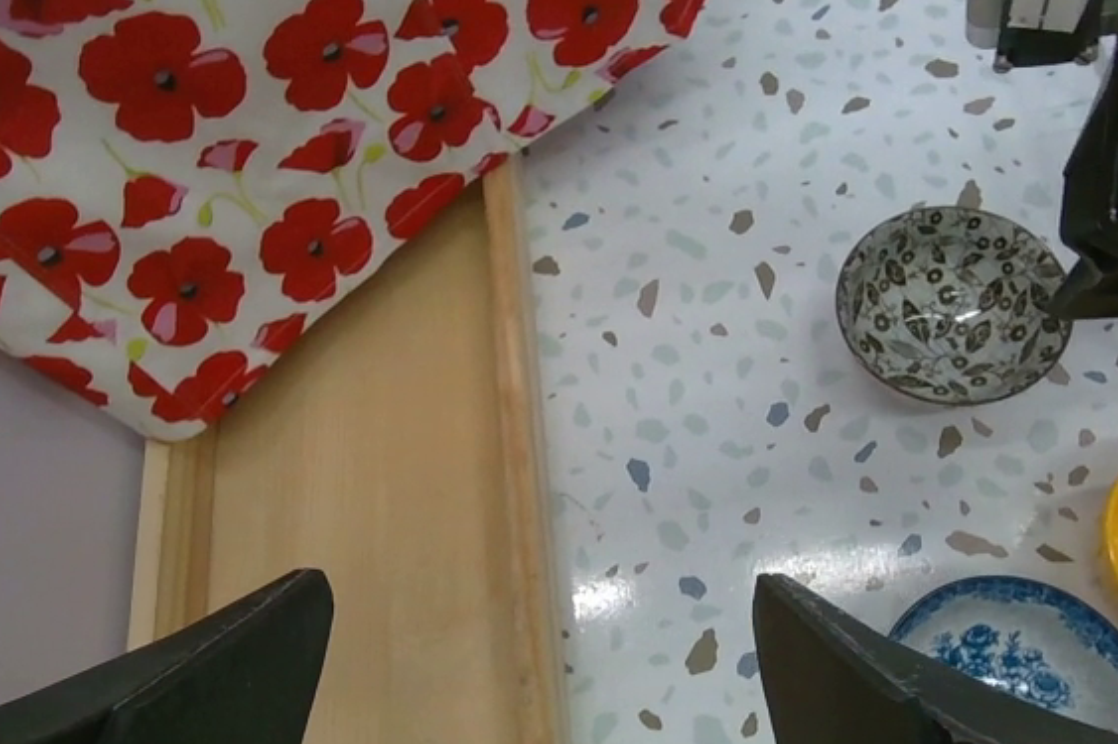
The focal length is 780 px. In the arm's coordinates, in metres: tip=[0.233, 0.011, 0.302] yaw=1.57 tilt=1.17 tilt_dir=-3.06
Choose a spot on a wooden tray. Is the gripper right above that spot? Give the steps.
Wooden tray: pixel (392, 568)
Spot straight below the gripper: (661, 667)
Gap right in the image ≈ -0.158 m
Gap up in the image ≈ 0.059 m
Image right, in the arm's axes = (cos(yaw), sin(yaw)) = (cos(1.57), sin(1.57)) = (0.001, 1.000)
Image up, in the arm's axes = (-sin(yaw), cos(yaw)) = (-1.000, 0.001)
Move = gap right × image right + gap up × image up = -0.158 × (0.001, 1.000) + 0.059 × (-1.000, 0.001) = (-0.059, -0.158) m
New position = tip + move = (0.233, 0.011) + (-0.059, -0.158) = (0.174, -0.147) m
Distance to move = √((-0.059)² + (-0.158)²) = 0.169 m
Lined up (within 0.02 m)? 0.169 ≥ 0.02, so no
